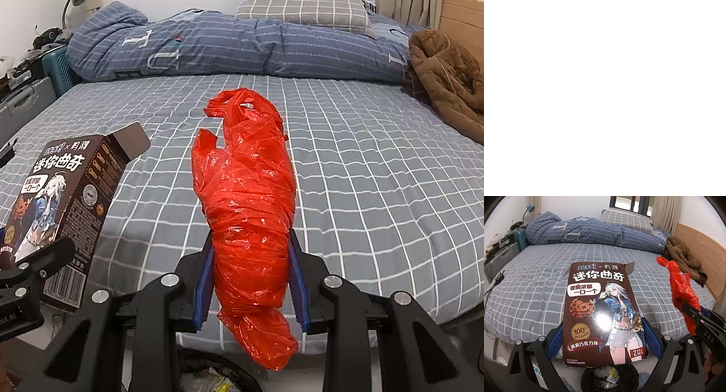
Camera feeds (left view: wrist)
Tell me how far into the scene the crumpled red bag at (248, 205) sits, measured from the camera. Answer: The camera sees the crumpled red bag at (248, 205) at a depth of 10.8 centimeters.
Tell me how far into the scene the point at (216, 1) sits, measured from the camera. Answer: The camera sees the point at (216, 1) at a depth of 95.2 centimeters.
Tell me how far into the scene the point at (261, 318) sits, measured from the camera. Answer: The camera sees the point at (261, 318) at a depth of 10.2 centimeters.
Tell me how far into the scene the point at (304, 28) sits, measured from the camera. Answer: The camera sees the point at (304, 28) at a depth of 70.2 centimeters.
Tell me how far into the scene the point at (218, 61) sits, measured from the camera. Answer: The camera sees the point at (218, 61) at a depth of 76.9 centimeters.
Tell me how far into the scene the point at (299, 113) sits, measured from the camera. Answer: The camera sees the point at (299, 113) at a depth of 55.0 centimeters.
